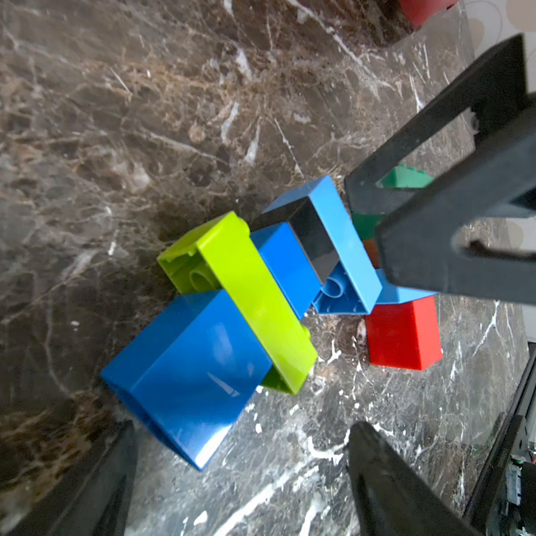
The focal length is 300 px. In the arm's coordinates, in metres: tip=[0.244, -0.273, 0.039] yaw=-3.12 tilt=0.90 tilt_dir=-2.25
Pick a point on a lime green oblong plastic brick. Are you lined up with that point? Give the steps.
Lime green oblong plastic brick: at (214, 259)
Going straight down, the gripper lands at: (191, 416)
Error right in the picture ≈ -0.012 m (measured parallel to the ground, though from here the point appears right of the landing spot)
Error up in the picture ≈ 0.052 m
Picture right, in the arm's axes = (cos(yaw), sin(yaw)) = (cos(-3.12), sin(-3.12)) = (-1.000, -0.022)
Picture up, in the arm's axes = (-sin(yaw), cos(yaw)) = (0.022, -1.000)
Move = error right * picture right + error up * picture up = -0.012 * (-1.000, -0.022) + 0.052 * (0.022, -1.000) = (0.013, -0.052) m
Target = tip + move = (0.244, -0.273) + (0.013, -0.052) = (0.257, -0.325) m
Length of the move = sqrt(0.013^2 + (-0.052)^2) = 0.054 m
Lined up (within 0.02 m)? 0.054 >= 0.02, so no
